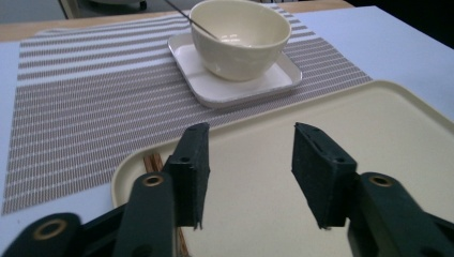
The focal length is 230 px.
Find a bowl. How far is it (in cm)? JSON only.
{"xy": [251, 29], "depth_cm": 32.1}
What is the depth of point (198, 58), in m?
0.325
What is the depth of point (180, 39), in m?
0.333
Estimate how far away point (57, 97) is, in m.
0.250
